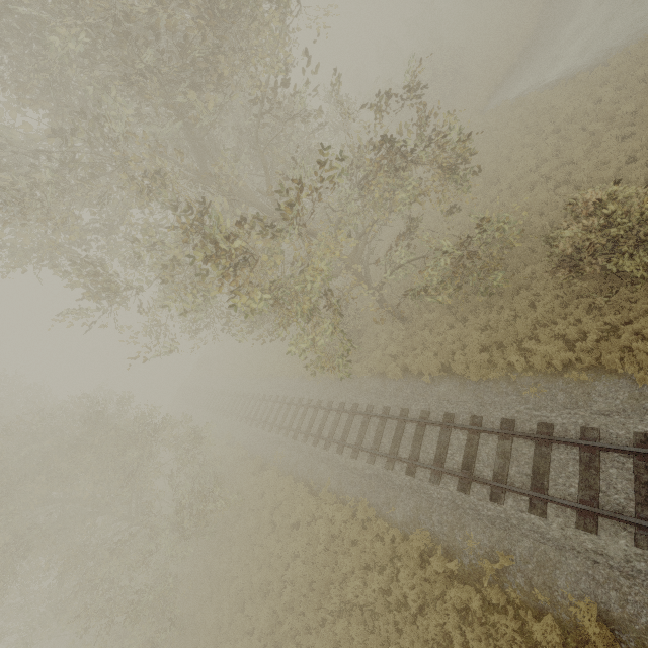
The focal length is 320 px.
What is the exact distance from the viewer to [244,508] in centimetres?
1955

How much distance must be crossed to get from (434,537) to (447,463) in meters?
2.25

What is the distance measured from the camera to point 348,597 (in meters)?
11.1

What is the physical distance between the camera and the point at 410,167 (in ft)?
34.0

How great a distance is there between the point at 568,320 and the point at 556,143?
10.6m

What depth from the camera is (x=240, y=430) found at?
24609mm

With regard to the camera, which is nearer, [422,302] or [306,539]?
[306,539]

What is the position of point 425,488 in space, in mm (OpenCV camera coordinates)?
(3477, 5622, 11070)

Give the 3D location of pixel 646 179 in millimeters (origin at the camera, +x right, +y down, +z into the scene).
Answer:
(11656, -5215, 11711)

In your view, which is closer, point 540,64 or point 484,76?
point 540,64

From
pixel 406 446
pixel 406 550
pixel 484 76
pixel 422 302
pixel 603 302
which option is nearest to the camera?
pixel 603 302

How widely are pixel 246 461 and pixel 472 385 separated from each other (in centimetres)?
1654

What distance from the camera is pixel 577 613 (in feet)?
22.5

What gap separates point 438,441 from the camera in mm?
11555

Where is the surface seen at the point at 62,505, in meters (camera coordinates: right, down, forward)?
(-13.39, 9.30, 16.58)

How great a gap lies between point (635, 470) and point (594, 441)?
0.87m

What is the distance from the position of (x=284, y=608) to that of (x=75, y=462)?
1198 centimetres

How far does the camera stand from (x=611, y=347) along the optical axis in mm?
9391

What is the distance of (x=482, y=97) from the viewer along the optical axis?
983 inches

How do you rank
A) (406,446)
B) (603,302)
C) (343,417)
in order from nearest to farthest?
1. (603,302)
2. (406,446)
3. (343,417)

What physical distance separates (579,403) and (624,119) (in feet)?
42.0

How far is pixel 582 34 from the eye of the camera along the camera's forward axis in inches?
790

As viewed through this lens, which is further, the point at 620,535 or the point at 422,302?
the point at 422,302
